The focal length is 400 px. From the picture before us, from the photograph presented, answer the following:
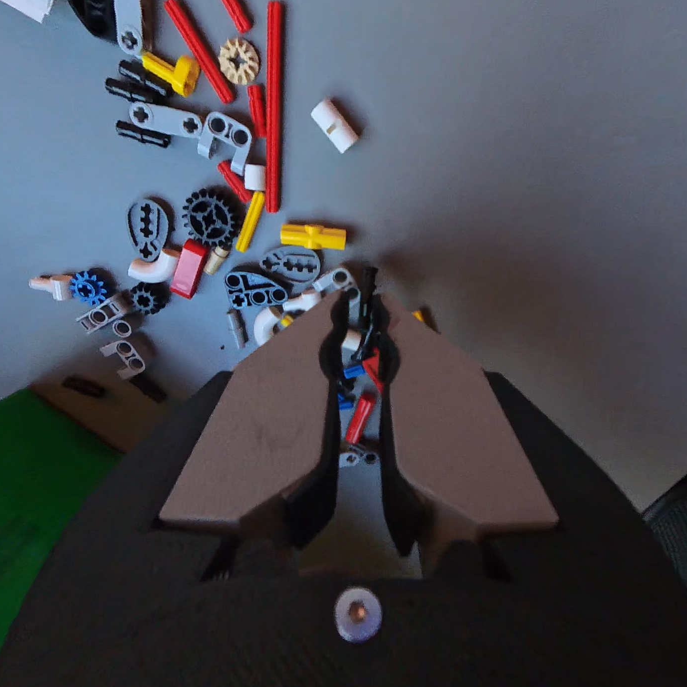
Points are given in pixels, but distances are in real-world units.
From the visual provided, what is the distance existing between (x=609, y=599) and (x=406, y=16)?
15.8cm

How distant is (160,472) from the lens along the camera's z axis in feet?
0.24

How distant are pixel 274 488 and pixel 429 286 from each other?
0.12 m

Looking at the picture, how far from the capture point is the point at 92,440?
19.5cm

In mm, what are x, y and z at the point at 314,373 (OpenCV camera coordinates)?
(-7, 7, 96)

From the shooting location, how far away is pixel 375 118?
13.8 centimetres

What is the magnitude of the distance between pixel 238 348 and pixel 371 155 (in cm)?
9.6

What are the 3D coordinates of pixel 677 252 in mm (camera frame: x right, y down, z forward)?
(133, -36, 153)

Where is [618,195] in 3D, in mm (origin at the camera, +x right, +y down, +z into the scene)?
(104, -56, 145)

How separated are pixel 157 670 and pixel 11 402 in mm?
177

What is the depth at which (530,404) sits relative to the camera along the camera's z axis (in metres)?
0.09

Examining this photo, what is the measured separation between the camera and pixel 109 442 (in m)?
0.20

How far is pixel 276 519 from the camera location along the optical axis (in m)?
0.07

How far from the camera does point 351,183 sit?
0.15 m

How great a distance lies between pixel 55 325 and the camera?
17.6 centimetres

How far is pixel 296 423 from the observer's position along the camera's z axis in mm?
83
